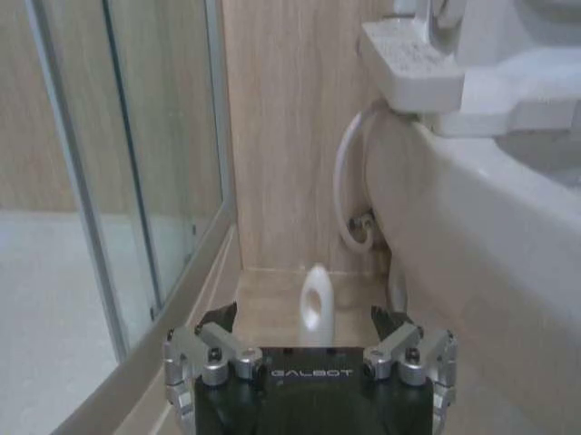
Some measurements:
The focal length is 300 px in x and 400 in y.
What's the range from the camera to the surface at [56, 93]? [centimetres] 31.0
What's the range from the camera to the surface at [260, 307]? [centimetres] 72.5
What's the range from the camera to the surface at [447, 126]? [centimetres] 33.2
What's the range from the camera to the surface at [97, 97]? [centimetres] 36.5
